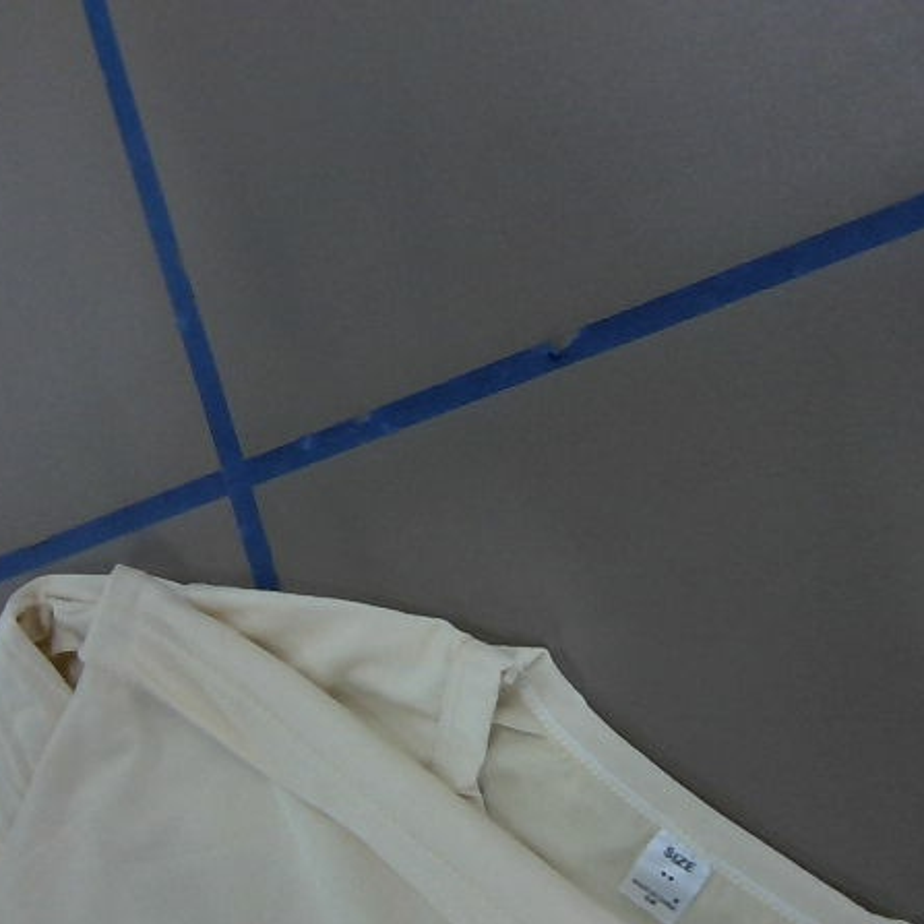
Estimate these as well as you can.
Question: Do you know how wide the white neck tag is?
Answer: 2.0 cm

